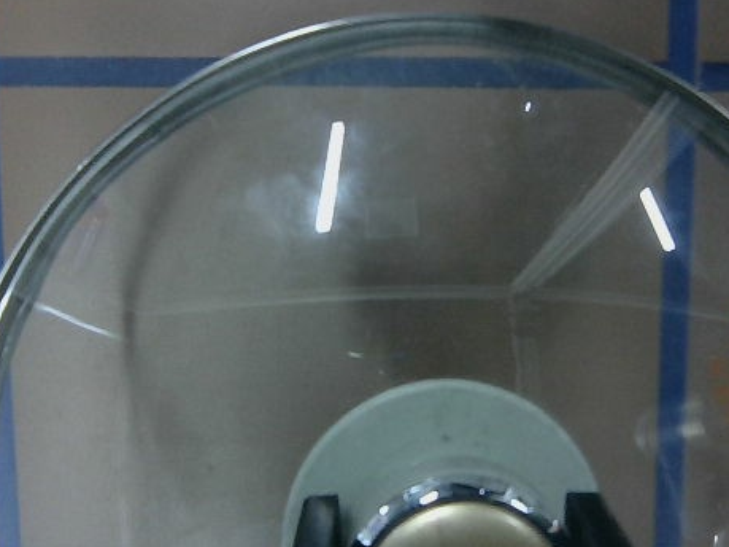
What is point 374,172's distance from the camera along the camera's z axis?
235mm

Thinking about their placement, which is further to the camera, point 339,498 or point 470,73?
point 470,73

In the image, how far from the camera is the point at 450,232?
23.7 cm

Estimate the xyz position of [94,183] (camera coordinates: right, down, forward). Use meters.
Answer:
(-0.074, -0.025, 0.204)

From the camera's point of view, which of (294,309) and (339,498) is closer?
(339,498)

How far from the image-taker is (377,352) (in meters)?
0.24

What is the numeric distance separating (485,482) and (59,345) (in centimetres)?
16.1

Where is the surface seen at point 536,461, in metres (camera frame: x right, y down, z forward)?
(0.038, 0.042, 0.161)

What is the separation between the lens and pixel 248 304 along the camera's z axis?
24.1 centimetres

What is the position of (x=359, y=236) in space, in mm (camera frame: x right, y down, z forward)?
(-1, -12, 237)

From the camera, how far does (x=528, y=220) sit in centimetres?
23.6

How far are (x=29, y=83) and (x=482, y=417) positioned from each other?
176 millimetres

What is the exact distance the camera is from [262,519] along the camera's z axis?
0.25 m

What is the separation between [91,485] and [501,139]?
176 mm

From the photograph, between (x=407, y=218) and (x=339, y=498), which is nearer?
(x=339, y=498)

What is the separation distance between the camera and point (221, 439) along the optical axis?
0.804ft

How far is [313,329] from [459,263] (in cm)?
5.2

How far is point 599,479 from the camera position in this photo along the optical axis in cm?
24.5

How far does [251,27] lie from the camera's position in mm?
232

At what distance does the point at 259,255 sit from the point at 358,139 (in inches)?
1.93

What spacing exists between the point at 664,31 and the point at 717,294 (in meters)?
0.09
